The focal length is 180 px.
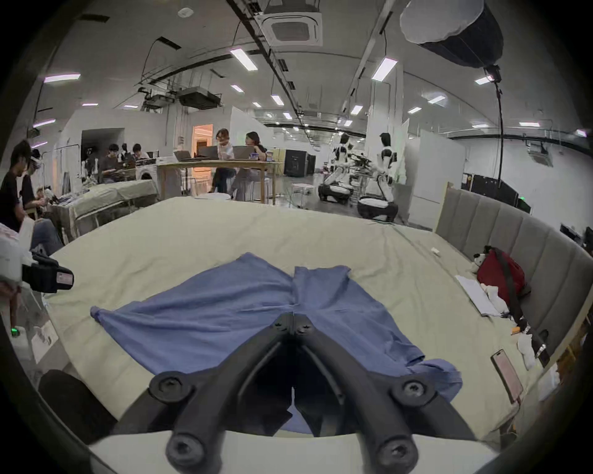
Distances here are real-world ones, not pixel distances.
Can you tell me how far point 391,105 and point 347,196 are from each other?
4.019 m

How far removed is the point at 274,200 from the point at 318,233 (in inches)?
75.39

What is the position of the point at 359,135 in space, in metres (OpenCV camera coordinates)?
(2.960, -4.800, 7.113)

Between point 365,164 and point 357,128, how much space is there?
6119 mm

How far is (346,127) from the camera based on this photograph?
7032 millimetres

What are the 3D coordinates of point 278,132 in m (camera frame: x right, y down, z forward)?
(-0.872, -5.152, 7.622)

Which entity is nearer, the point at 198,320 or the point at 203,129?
the point at 198,320

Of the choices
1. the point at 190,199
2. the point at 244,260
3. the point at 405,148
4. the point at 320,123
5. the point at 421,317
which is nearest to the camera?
the point at 421,317

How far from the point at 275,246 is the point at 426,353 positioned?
0.531 metres

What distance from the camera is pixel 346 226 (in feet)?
2.878

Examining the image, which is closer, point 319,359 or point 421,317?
point 319,359

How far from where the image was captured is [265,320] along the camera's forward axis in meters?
0.304

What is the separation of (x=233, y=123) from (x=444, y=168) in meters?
7.090

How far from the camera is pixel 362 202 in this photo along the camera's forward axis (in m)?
2.852

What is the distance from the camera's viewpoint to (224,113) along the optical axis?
18.032ft

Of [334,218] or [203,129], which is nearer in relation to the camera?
[334,218]

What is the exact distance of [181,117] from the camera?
526.4cm

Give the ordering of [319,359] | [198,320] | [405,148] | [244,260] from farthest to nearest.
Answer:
[405,148]
[244,260]
[198,320]
[319,359]

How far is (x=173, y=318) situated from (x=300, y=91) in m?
9.367

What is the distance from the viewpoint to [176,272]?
393mm

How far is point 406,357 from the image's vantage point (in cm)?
23.0

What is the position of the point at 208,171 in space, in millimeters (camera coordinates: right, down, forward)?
(-3586, -2709, 6313)

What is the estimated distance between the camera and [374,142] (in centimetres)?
485.6
